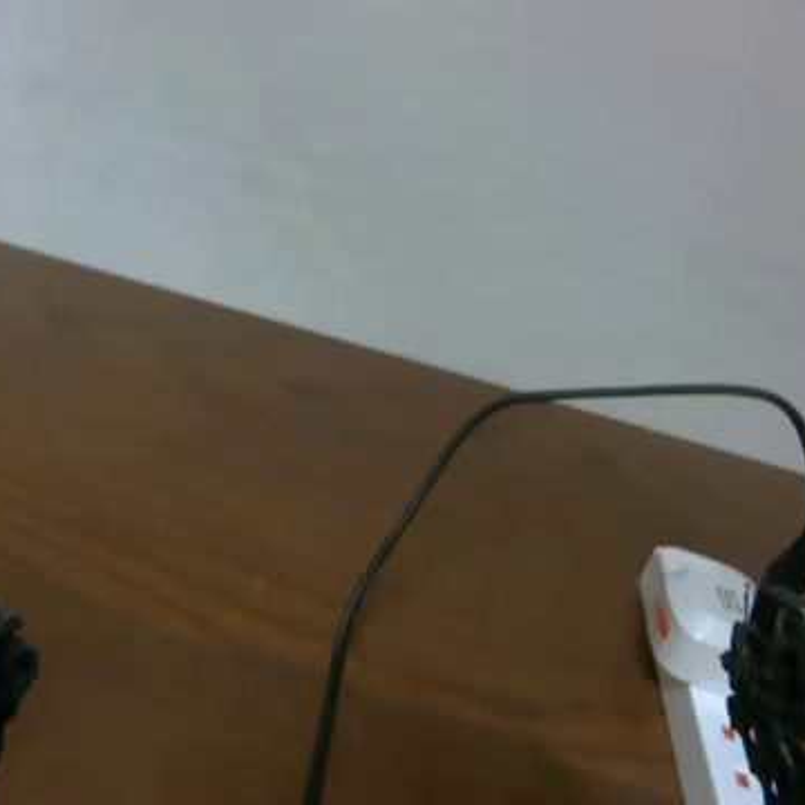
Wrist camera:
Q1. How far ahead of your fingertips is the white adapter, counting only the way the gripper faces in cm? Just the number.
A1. 19.1

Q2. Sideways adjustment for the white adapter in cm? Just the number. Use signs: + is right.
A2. 15.1

